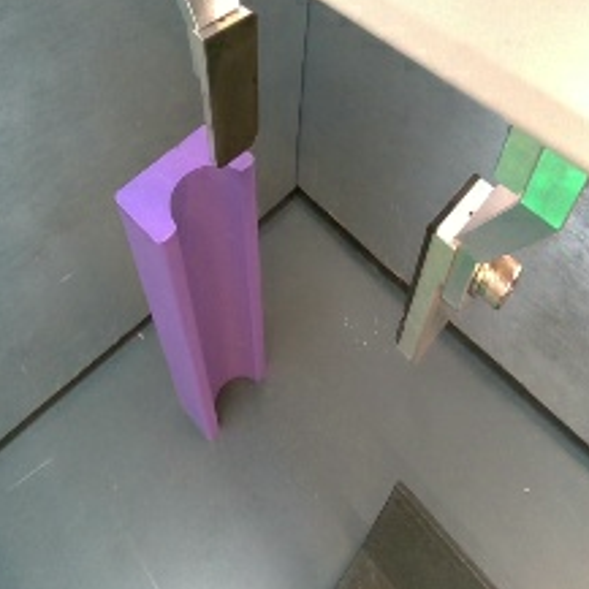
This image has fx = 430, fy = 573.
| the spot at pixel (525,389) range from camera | 31.1cm |
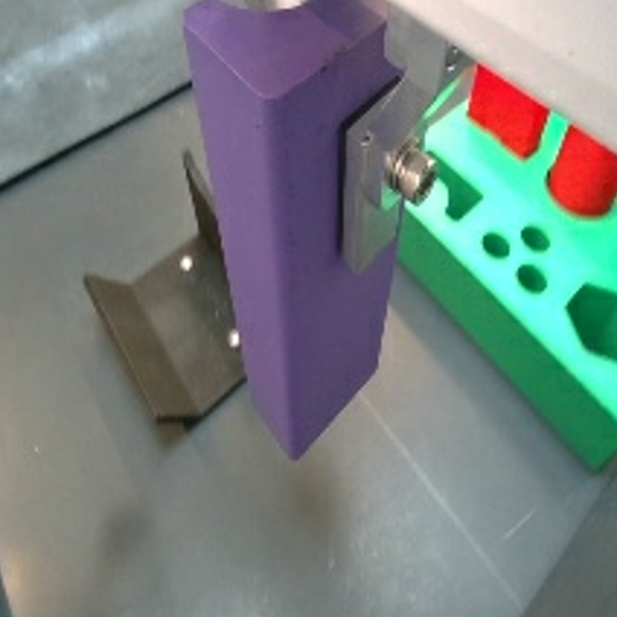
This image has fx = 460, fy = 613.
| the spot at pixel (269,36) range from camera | 11.7cm |
